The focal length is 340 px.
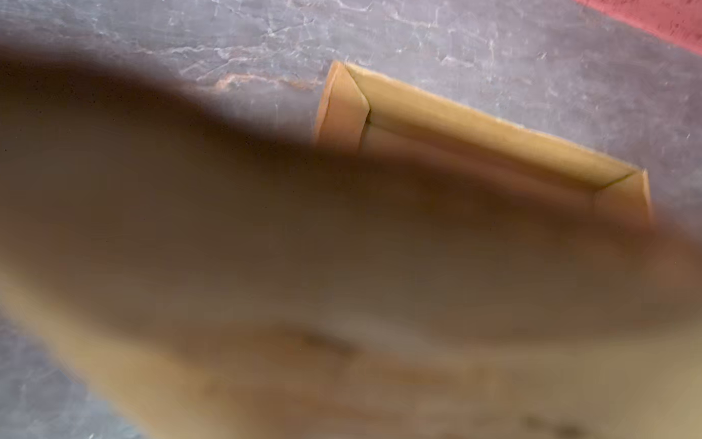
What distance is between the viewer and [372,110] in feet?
0.95

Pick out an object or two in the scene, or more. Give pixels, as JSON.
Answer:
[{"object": "blurred lid", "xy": [369, 299]}]

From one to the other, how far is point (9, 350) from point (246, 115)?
20.7cm

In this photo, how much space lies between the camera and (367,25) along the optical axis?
35.1 centimetres

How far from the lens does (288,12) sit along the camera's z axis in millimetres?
337

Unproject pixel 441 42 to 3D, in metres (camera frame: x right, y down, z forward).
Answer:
(0.098, -0.176, 0.362)

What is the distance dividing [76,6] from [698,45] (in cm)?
74.8

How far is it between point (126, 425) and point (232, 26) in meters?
0.30

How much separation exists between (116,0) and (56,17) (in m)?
0.04

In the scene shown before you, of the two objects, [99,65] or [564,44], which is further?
[564,44]

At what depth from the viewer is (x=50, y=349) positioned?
221 millimetres

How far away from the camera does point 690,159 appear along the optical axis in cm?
37.5

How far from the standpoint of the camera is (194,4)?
32.2 cm

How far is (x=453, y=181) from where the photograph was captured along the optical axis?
30.2 centimetres

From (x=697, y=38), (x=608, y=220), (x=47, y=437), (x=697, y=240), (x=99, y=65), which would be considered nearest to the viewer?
(x=47, y=437)

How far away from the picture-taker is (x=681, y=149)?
37.7 centimetres

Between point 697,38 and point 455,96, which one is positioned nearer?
point 455,96

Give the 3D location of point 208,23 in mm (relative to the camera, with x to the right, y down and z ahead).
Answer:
(-124, -161, 318)
